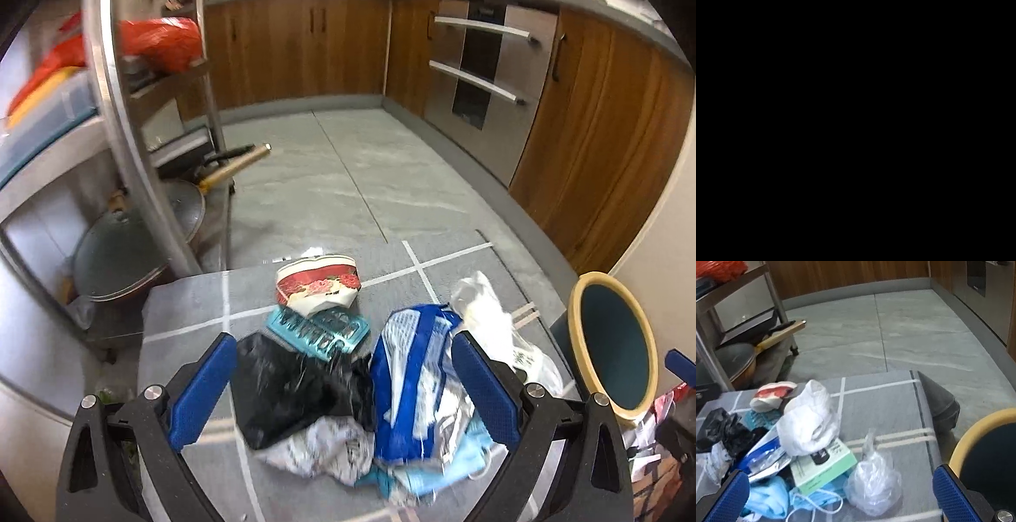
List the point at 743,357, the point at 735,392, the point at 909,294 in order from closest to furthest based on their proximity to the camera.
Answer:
the point at 735,392, the point at 743,357, the point at 909,294

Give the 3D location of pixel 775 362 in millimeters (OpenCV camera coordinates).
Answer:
(-302, -111, 827)

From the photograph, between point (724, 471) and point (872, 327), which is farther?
point (872, 327)

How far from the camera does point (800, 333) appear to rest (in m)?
1.265

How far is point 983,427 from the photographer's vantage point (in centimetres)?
27.0

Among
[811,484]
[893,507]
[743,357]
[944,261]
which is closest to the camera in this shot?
[811,484]

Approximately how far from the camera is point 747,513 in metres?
0.237

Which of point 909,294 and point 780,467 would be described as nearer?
point 780,467

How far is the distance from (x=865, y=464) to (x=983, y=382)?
64.8cm

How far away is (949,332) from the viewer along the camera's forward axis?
3.300 feet

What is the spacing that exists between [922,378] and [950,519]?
0.378 metres

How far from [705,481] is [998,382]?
869 millimetres

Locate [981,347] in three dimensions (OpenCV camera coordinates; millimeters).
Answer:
(538, -192, 867)

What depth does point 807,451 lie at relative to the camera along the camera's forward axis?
248mm

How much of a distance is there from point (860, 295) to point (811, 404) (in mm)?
1526

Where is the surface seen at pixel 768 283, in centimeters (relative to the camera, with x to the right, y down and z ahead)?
(-35.9, -46.1, 84.7)

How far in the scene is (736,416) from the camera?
1.011 feet

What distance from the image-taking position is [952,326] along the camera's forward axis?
3.435 ft

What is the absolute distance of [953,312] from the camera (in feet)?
3.870

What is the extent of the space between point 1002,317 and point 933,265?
2.976ft

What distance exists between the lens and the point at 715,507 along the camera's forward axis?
0.068m

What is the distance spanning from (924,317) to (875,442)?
3.355 feet

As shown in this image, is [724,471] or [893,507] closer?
[893,507]
